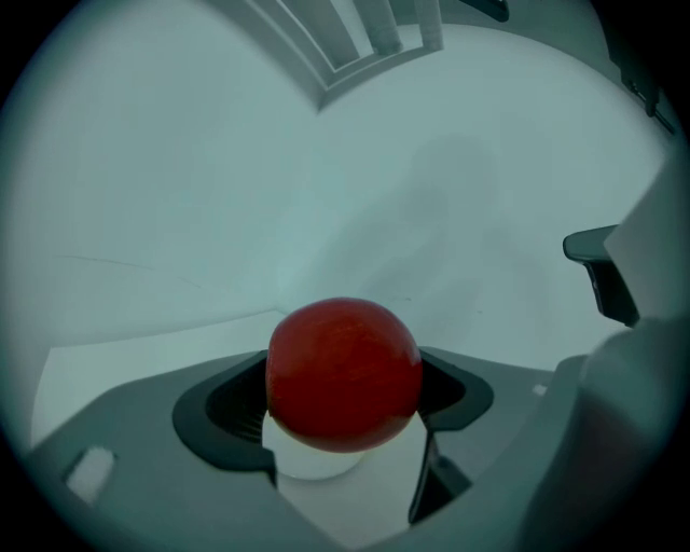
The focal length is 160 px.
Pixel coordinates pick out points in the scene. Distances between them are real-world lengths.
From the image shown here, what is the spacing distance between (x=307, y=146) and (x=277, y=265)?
0.474m

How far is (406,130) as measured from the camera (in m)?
0.379

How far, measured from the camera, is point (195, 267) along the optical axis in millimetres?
298

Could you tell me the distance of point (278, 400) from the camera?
0.064 meters

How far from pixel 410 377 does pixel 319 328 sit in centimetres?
5.2

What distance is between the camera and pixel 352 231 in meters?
0.450

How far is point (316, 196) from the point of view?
1.640 ft

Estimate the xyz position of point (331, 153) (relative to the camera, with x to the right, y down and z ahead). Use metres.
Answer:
(-0.041, -0.413, 0.482)

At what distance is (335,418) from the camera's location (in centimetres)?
5.8

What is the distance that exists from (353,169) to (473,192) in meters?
0.344

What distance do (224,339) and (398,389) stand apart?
0.409m

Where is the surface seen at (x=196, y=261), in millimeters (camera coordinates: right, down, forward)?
(-336, -29, 298)

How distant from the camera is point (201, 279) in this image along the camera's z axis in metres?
0.314

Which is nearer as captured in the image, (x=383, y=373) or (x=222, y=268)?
(x=383, y=373)

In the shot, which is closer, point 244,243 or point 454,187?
point 454,187

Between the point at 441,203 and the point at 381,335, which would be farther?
the point at 441,203

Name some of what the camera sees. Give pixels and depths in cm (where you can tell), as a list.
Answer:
- apple (343, 371): 6.4 cm
- plate (314, 460)

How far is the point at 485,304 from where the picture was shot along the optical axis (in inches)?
12.27
